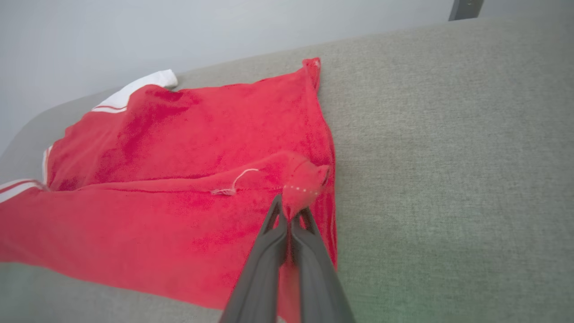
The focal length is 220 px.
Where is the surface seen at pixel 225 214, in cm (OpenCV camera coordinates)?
(-4.8, 4.3, 17.5)

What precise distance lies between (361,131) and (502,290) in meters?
0.142

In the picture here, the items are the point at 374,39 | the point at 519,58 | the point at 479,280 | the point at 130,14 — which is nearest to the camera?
the point at 479,280

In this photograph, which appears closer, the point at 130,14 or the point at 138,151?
the point at 138,151

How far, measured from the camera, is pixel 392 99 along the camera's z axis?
0.674 ft

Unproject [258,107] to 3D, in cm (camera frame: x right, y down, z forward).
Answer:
(-3.0, -5.7, 23.8)

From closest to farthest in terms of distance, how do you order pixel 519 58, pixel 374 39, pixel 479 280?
pixel 479 280, pixel 519 58, pixel 374 39

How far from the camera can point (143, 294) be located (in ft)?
0.598

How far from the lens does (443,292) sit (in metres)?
0.134

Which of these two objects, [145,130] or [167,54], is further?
[167,54]

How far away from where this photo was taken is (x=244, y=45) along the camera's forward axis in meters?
0.482

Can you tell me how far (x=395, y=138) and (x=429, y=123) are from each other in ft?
0.104

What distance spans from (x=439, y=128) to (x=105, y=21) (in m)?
0.649

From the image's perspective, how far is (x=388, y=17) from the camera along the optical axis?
1.303 feet

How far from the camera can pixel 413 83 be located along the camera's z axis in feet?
0.683

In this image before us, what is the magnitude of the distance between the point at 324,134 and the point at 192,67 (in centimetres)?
49.3

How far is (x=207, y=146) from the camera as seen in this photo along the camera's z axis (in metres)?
0.234

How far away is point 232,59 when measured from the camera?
51.6cm

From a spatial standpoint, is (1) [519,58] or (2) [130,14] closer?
(1) [519,58]

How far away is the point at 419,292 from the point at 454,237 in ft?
0.142

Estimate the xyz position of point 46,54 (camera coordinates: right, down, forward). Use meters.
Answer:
(-0.637, -0.283, 0.547)

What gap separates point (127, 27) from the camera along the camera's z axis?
1.532 ft

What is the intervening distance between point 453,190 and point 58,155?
0.466m
